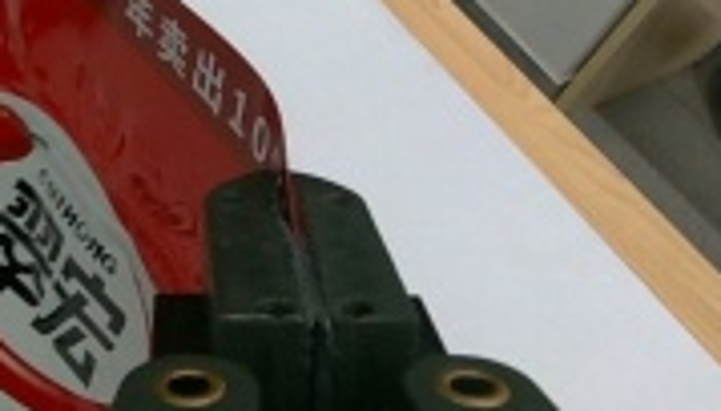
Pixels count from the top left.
Give the 3D distance separating pixel (267,211) and pixel (138,404). (Unit: cm) Tell me briefly.
Pixel (267,211) and pixel (138,404) are 3.9 centimetres apart.
At what distance from the camera does pixel (138,404) appear (cm)? Tell me briefly.
In camera coordinates, pixel (138,404) has a depth of 6.9 centimetres.
Camera-to-pixel (267,179) range (cm)? Tell me briefly.
Pixel (267,179) is at a depth of 11.8 centimetres.
How far back from the lens is pixel (573,191) (cm)? Answer in a sentence.
The distance between the camera and pixel (573,191) comes out to 51.8 centimetres.
From the camera, how far is pixel (602,26) (cm)? Answer in a sentence.
In this image, the depth of pixel (602,26) is roughly 154.6 centimetres.
Distance between pixel (602,26) and pixel (308,203) please
(Unit: cm) Tell me briefly.
Going straight from pixel (602,26) to pixel (308,203) covers 152.2 centimetres.
How far is pixel (557,163) from where the picture was taken (cm)? Answer in a sentence.
The distance between the camera and pixel (557,163) comes out to 53.1 centimetres.
